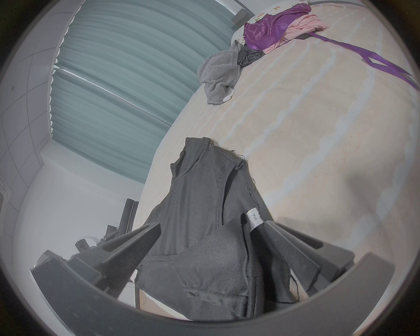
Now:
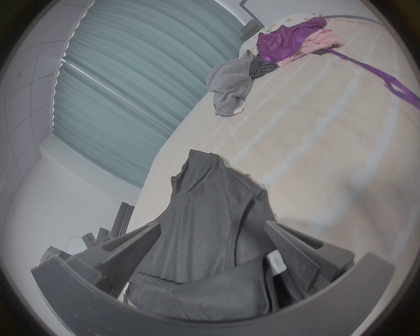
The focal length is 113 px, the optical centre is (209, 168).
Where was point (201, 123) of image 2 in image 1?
[196, 113]
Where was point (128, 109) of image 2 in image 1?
[125, 106]
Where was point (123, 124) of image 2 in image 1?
[121, 122]
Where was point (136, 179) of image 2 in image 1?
[139, 175]
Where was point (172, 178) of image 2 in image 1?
[171, 164]
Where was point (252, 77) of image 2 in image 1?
[240, 66]
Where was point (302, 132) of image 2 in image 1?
[278, 109]
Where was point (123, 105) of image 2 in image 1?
[120, 104]
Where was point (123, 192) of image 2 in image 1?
[127, 189]
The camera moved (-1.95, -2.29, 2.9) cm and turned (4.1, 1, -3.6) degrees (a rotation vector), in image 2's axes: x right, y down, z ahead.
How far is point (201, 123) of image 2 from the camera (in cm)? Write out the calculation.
In image 1: (196, 113)
Lens distortion: small
Corrected for the turn = (196, 113) rotated by (-4.1, -1, 3.6) degrees = (198, 122)
Disparity in x = 198 − 201 = -3 px, too small to triangulate
Depth by eye ≈ 51.5 cm
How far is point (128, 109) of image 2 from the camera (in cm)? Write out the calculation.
In image 1: (125, 106)
Lens distortion: too large to triangulate
Depth by eye ≈ 132.7 cm
